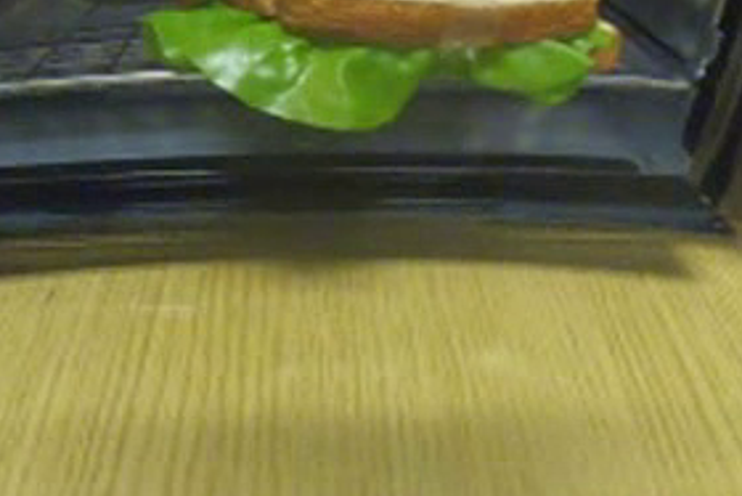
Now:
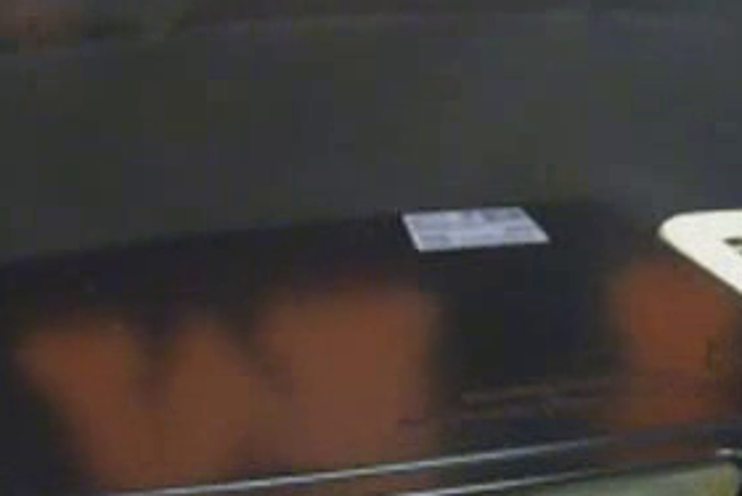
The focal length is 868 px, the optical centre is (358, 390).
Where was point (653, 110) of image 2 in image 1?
out of view
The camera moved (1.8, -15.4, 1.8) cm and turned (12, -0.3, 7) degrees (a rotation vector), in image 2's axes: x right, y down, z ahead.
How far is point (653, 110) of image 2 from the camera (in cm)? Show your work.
In image 1: out of view, so can't triangulate
Estimated depth ≈ 58.8 cm
